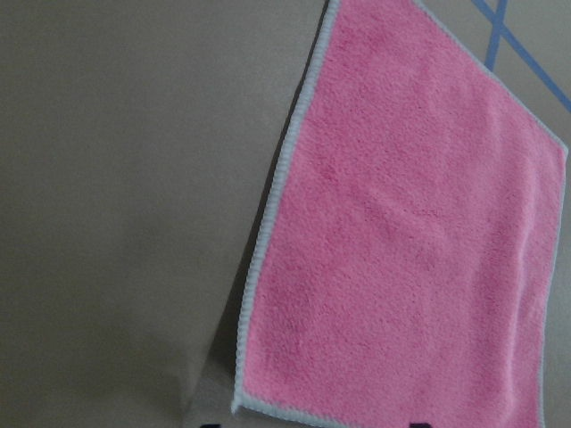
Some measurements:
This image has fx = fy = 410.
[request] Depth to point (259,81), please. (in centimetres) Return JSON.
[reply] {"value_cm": 19.3}
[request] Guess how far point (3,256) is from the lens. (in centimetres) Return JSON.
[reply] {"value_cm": 13.7}
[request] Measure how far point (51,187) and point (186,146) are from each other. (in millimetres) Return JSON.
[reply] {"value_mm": 53}
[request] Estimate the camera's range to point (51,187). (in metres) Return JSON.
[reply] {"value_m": 0.146}
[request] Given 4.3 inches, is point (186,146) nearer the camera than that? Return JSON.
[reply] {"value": false}
